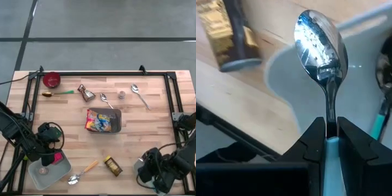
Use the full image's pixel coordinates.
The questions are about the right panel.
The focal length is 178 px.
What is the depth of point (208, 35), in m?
0.19
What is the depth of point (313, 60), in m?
0.10
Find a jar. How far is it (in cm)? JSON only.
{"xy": [228, 35], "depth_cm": 18.6}
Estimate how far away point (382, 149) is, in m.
0.07
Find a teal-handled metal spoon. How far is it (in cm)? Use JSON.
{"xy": [320, 49], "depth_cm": 9.9}
